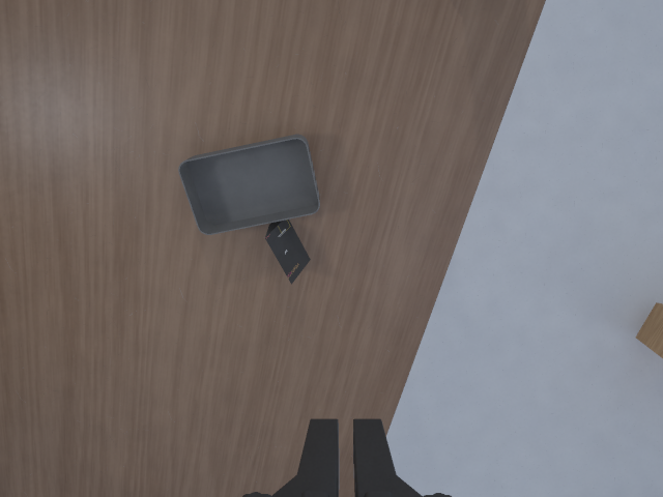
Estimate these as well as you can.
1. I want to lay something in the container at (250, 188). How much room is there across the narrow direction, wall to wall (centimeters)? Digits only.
8.6
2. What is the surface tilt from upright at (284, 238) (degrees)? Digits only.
27
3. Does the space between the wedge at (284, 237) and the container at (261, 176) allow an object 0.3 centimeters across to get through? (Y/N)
Y
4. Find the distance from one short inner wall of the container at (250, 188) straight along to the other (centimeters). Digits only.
14.3
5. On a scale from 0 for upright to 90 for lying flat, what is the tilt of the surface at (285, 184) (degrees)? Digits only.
90
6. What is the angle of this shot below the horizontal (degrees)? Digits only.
68
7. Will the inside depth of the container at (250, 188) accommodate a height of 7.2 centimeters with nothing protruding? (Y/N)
N
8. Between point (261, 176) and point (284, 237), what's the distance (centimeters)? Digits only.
7.8
